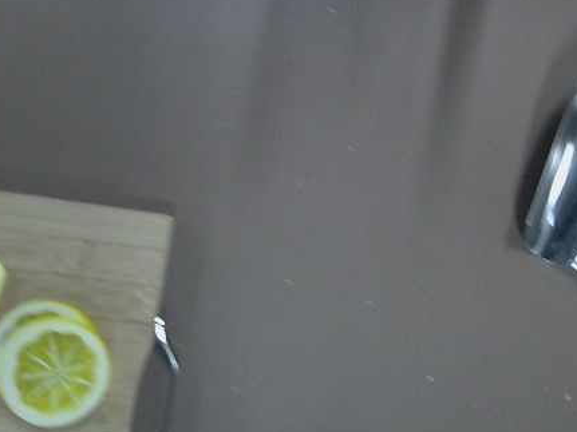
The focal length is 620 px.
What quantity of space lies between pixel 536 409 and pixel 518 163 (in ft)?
0.564

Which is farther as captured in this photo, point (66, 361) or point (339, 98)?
point (339, 98)

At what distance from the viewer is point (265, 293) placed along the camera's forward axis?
40.2 centimetres

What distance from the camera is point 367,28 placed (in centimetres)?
39.8

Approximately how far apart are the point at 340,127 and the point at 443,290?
13.0 cm

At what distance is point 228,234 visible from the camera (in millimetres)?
397

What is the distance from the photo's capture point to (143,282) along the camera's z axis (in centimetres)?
37.6

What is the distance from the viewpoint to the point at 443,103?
407mm

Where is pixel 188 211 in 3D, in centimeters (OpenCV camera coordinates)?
(-6.3, -0.3, 39.3)

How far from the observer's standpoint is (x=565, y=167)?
1.282 ft

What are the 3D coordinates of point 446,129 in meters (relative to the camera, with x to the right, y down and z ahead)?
(0.106, -0.059, 0.409)

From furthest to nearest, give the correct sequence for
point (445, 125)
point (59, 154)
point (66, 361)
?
point (445, 125), point (59, 154), point (66, 361)

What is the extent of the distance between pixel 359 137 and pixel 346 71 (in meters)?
0.044

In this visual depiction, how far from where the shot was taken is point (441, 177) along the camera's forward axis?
410 mm

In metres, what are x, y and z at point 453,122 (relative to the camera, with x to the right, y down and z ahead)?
(0.111, -0.063, 0.409)

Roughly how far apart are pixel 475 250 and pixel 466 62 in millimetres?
128

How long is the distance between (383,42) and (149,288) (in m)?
0.215

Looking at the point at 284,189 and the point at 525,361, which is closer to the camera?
the point at 284,189

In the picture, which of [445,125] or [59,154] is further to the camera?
[445,125]

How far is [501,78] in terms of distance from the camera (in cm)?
41.1

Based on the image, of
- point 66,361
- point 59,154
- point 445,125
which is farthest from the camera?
point 445,125

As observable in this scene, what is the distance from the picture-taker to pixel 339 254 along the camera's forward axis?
40.6cm
